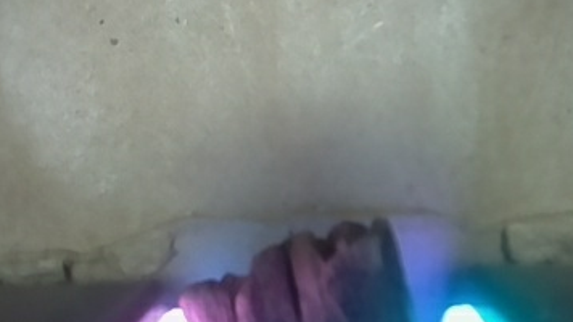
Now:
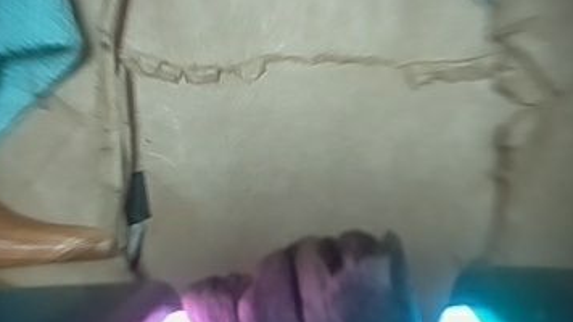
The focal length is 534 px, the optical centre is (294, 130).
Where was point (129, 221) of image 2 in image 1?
out of view
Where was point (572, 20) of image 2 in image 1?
out of view
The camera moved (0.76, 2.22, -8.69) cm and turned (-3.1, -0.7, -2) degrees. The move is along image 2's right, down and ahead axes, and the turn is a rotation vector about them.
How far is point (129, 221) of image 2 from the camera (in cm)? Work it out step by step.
Same point in image 1: out of view, so can't triangulate
Estimated depth ≈ 14.2 cm
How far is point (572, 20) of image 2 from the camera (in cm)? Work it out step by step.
Same point in image 1: out of view, so can't triangulate
Estimated depth ≈ 13.9 cm
